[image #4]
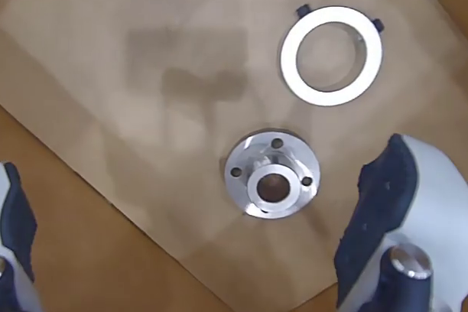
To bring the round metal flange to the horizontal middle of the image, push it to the left.
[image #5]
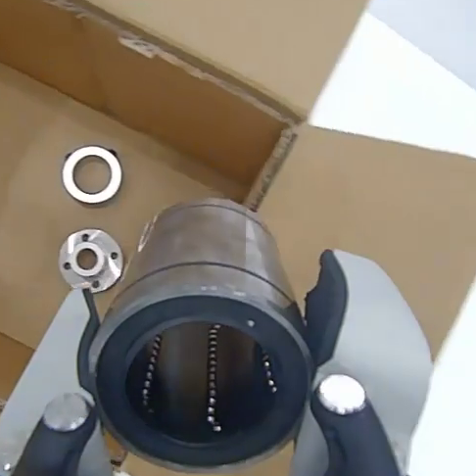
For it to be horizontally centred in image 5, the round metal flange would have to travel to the right.
